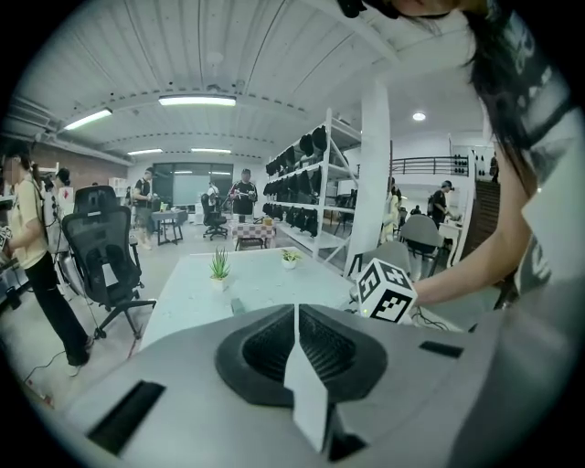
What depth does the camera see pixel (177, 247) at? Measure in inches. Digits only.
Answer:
98.9
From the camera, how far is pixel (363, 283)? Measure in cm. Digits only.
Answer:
21.4
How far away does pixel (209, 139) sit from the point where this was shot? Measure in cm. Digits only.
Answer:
339.1
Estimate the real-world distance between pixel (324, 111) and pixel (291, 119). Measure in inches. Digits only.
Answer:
26.6
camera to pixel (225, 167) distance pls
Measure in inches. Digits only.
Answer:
182.1
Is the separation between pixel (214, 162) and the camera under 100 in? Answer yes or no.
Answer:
no
